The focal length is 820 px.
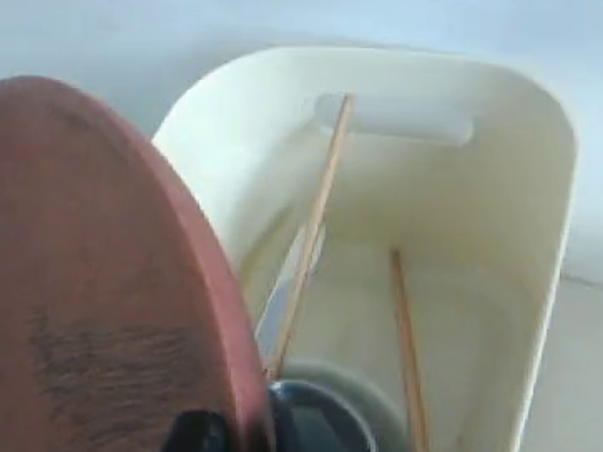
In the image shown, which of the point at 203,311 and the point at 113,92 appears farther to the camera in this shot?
the point at 113,92

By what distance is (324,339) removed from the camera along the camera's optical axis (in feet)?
1.474

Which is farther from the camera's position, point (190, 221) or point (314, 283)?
point (314, 283)

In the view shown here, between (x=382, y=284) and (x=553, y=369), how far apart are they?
0.322 feet

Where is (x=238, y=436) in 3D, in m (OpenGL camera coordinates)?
(-0.008, -0.028, -0.109)

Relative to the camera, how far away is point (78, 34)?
0.466 m

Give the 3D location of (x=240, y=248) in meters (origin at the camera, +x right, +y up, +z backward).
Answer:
(-0.033, -0.012, -0.434)

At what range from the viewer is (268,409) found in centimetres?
11.7

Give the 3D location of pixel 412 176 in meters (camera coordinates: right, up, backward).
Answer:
(0.055, 0.024, -0.413)

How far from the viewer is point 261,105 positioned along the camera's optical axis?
0.400 metres

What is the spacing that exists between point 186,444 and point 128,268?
0.136 feet

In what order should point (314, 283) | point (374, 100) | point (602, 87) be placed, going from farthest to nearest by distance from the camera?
1. point (314, 283)
2. point (374, 100)
3. point (602, 87)

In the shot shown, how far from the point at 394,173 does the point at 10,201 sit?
0.924 feet

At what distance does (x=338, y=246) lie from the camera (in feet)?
1.564

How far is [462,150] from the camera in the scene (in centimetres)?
38.3

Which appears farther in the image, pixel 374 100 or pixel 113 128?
pixel 374 100

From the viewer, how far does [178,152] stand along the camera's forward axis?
387 millimetres

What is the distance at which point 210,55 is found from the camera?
42.7 cm

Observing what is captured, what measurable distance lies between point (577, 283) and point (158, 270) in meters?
0.353

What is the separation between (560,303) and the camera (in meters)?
0.437

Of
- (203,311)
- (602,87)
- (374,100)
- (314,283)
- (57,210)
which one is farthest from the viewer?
(314,283)

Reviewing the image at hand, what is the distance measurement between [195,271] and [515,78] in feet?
0.800
